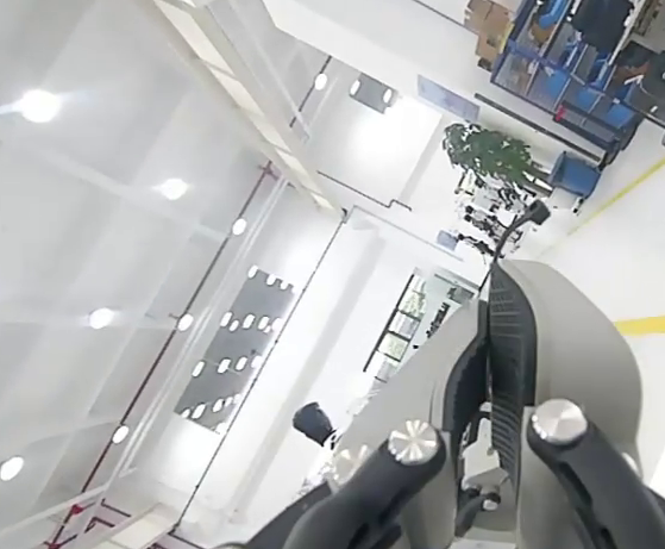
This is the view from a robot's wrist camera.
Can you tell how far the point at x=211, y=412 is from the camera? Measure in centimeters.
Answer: It's about 758.2 cm away.
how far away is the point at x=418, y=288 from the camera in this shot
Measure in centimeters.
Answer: It's 671.4 cm away.
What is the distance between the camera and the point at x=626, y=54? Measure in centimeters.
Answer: Maybe 365.4 cm.
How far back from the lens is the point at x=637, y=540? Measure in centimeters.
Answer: I'd estimate 6.0 cm.
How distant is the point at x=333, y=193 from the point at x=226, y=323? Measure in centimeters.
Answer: They're about 222.2 cm apart.
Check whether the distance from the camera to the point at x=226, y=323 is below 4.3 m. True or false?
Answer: False.
